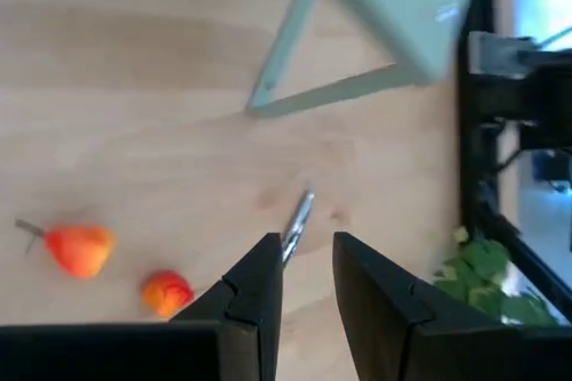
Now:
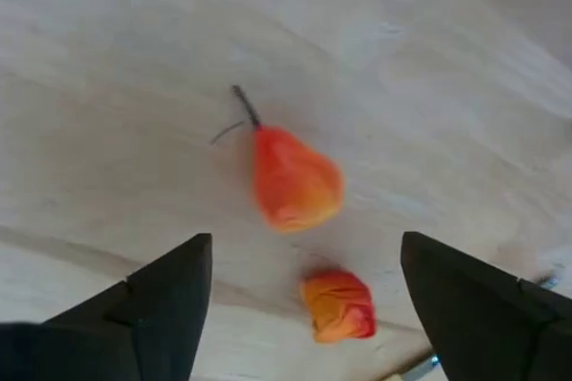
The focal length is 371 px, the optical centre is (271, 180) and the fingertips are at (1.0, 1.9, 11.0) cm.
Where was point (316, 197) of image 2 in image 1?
[92, 252]
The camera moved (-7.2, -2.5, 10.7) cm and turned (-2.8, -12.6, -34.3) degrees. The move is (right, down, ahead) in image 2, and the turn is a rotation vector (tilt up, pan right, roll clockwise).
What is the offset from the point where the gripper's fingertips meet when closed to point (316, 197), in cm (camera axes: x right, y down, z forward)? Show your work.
Same point in image 1: (92, 252)
Lens distortion: small
With the camera's turn undone = (92, 252) rotated by (2.8, 12.6, 34.3) degrees = (177, 148)
Parallax in x = 177 - 316 = -139 px
Pixels from centre = 177 - 271 = -94 px
Depth = (focal length * move right - pixels from centre * move ahead) / parallax = (371 * (-7.2) - (-94) * 10.7) / (-139) = (-2671.2 - (-1005.8)) / (-139) = -1665.4 / (-139) = 12.0 cm
Right of the camera = (x - centre x) * depth / focal length = (316 - 271) * 12.0 / 371 = 1.5 cm
Down from the camera = (y - centre y) * depth / focal length = (197 - 180) * 12.0 / 371 = 0.5 cm
Offset = (right, down, depth) - fingertips = (1.5, 0.5, 12.0) - (1.0, 1.9, 11.0) = (0.5, -1.4, 1.0) cm
Would closing now pinch that exact spot? maybe
